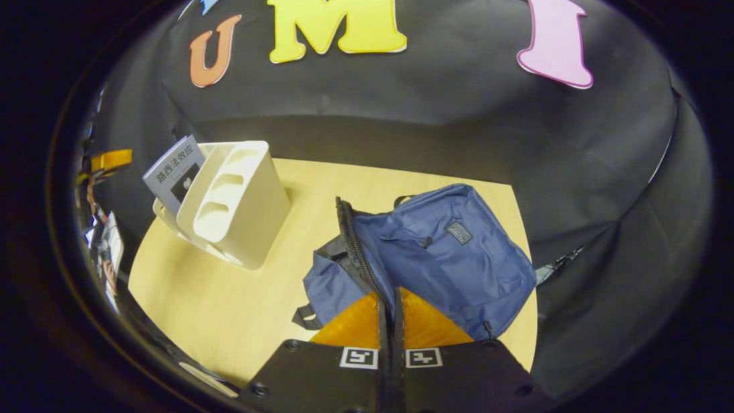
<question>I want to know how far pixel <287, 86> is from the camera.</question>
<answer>Somewhere near 463 mm.</answer>
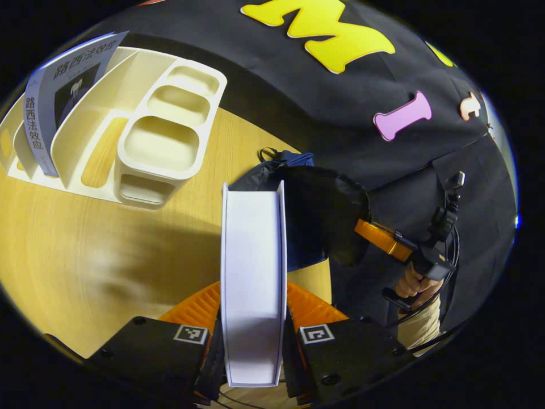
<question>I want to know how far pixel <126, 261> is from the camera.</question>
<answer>Somewhere near 199 mm.</answer>
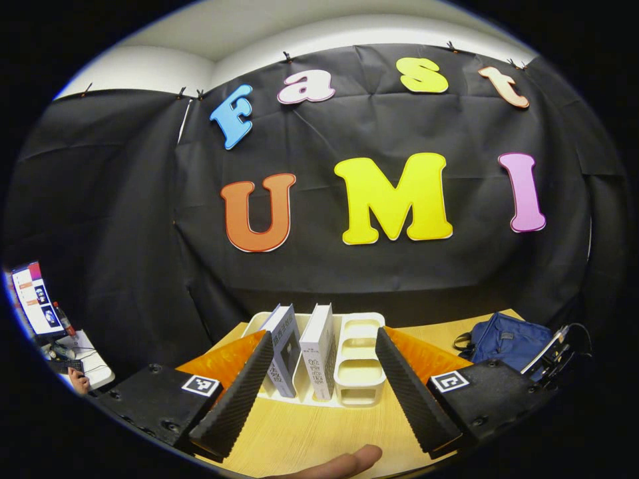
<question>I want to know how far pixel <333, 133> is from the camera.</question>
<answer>Somewhere near 607 mm.</answer>
